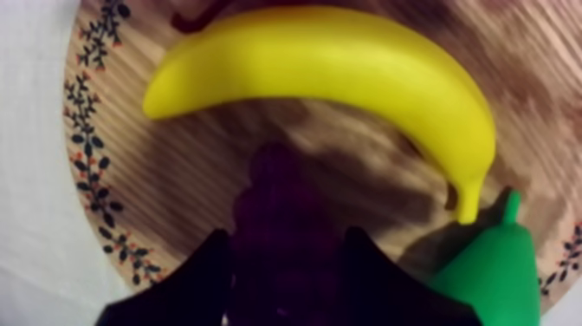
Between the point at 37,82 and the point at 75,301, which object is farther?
the point at 75,301

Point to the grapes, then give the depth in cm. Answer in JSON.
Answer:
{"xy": [281, 217], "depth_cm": 11.5}

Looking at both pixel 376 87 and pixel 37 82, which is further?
pixel 37 82

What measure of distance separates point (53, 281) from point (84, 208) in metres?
0.097

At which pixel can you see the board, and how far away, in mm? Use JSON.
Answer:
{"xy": [113, 156], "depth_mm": 140}

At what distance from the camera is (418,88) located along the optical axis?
0.095m

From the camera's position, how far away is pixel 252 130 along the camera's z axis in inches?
5.48

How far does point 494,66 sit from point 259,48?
0.099 m

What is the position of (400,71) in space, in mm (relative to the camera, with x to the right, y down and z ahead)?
(29, -27, 93)

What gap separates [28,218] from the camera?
0.166 meters

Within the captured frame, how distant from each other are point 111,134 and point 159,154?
0.085ft

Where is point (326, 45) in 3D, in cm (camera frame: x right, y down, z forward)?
(0.8, -3.4, 9.2)

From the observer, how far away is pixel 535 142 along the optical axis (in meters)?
0.132

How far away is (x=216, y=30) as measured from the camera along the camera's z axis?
0.099m

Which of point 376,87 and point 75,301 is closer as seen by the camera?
point 376,87

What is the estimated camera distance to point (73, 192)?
15.6 centimetres

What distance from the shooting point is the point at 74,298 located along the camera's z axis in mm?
186

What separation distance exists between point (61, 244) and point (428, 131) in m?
0.213

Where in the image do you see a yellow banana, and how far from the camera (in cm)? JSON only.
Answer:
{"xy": [346, 68], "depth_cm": 9.4}

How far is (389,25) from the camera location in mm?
96
